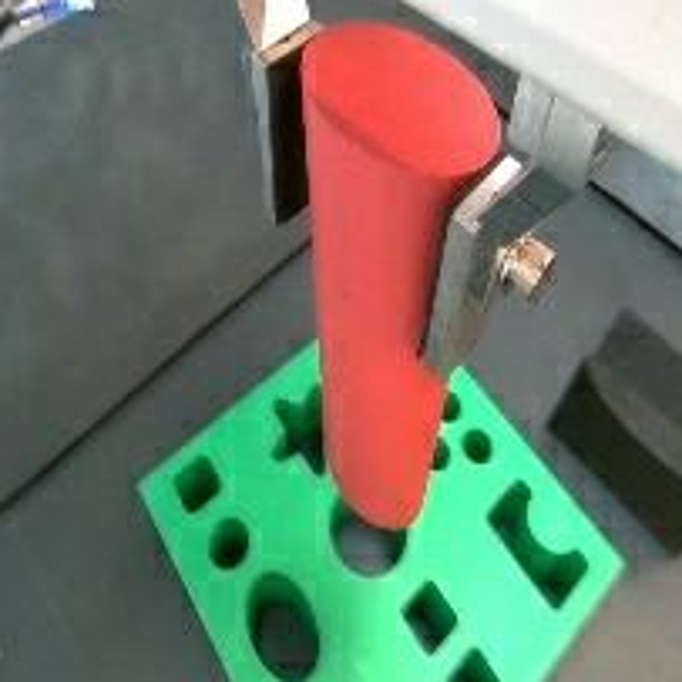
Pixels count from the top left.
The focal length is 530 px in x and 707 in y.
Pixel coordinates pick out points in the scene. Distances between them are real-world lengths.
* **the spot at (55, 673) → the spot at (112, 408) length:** 155 millimetres
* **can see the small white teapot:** no
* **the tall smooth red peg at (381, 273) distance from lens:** 140 millimetres
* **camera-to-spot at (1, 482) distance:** 383 millimetres
